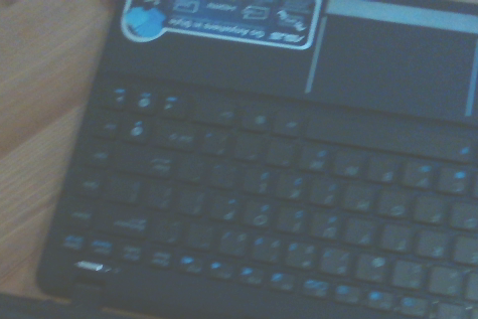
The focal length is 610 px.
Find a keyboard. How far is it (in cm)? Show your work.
Pixel: (288, 221)
Endpoints: (278, 292), (305, 103)
Size in pixels = √((305 - 278)² + (292 - 103)²) = 191 px
Actual size ≈ 10.8 cm
Depth = focal length · actual size / size in pixels = 610 · 10.8 / 191 = 34.5 cm
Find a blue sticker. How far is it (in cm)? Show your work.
Pixel: (215, 20)
Endpoints: (121, 25), (316, 25)
Size in pixels = 316 - 121 = 195 px
Actual size ≈ 11.3 cm
Depth = focal length · actual size / size in pixels = 610 · 11.3 / 195 = 35.3 cm
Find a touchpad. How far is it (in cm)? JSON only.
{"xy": [397, 49], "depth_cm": 34.2}
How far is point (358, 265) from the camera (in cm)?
32.0
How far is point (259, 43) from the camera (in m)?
0.350
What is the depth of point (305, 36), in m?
0.348
